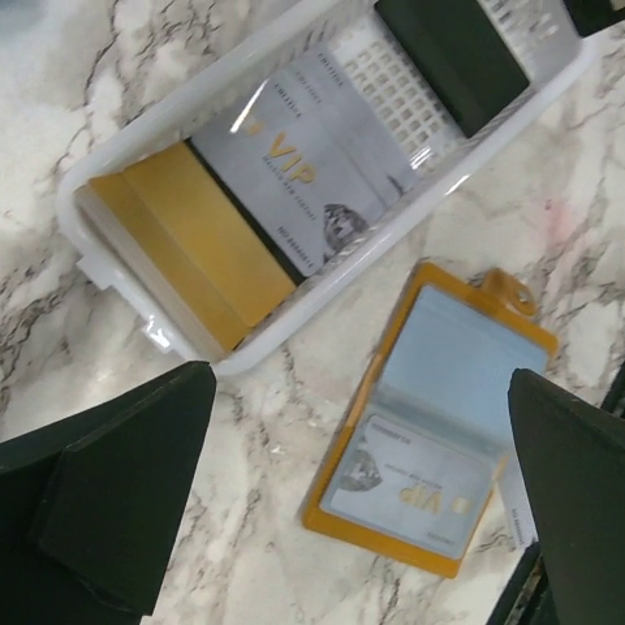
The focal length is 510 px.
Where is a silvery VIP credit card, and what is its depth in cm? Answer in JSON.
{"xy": [401, 485], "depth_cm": 28.1}
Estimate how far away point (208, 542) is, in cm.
25.9
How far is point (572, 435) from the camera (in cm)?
9.9
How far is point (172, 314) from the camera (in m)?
0.204
